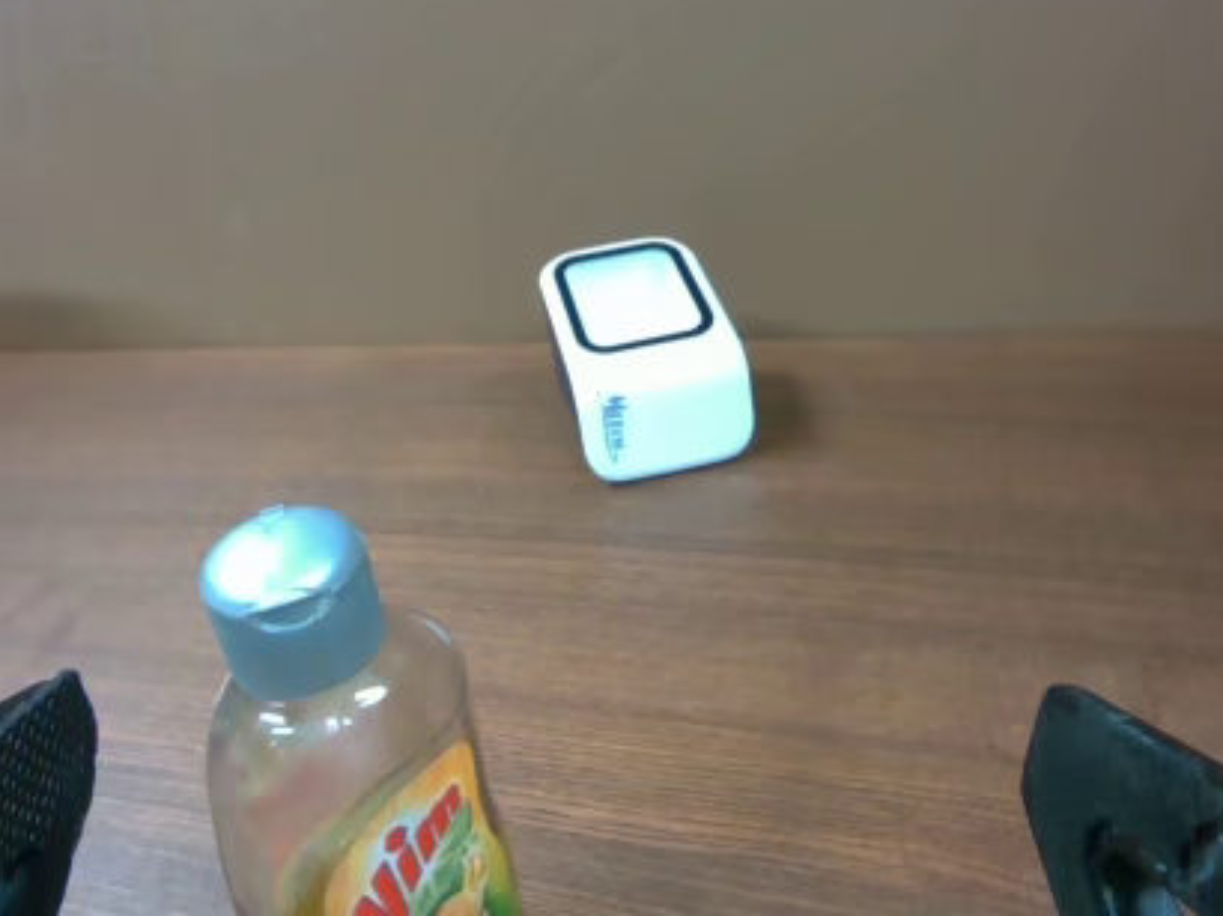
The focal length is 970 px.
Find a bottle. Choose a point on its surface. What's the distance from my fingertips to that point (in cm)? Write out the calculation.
Where the fingertips would meet: pixel (557, 732), depth: about 9.5 cm
Bottle: pixel (353, 813), depth: about 18.6 cm
Ahead = object depth - fingertip depth = 18.6 - 9.5 = 9.1 cm
Right of the fingertips: about -4.0 cm
Down from the fingertips: about 4.9 cm
Total distance = sqrt(ahead^2 + right^2 + down^2) = sqrt(9.1^2 + (-4.0)^2 + 4.9^2) = 11.1 cm
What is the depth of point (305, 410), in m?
0.634
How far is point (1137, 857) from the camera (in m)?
0.078
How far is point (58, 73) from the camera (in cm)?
68.5
